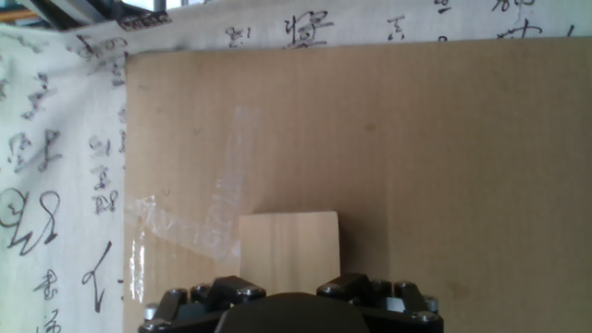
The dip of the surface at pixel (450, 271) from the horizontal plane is 0 deg.
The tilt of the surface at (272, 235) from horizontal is 1 deg.
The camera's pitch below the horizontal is 84 deg.
